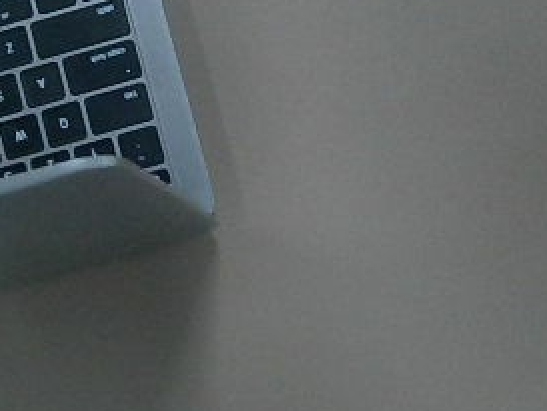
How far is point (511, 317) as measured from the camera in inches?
15.07

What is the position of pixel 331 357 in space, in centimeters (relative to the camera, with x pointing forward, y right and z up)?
(38.4, 2.3, -6.1)

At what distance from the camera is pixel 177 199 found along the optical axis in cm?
25.0

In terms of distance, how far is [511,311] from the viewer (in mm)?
383

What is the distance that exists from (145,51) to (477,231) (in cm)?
15.2

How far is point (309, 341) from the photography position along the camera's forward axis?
15.11 inches

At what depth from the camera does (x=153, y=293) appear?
385 millimetres

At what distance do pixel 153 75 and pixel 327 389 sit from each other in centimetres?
14.6

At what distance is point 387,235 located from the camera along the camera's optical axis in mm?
383

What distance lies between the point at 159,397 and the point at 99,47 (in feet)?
0.483

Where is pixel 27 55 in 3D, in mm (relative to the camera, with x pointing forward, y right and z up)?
(376, -103, 63)

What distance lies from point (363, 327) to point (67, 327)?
122mm

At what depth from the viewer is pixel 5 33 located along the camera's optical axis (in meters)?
0.376

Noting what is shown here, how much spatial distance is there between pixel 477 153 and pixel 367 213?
0.163 ft

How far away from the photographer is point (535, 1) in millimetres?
383

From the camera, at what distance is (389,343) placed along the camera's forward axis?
1.258 feet

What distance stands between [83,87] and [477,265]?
0.573 ft

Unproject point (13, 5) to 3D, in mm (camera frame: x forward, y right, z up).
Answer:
(377, -109, 84)
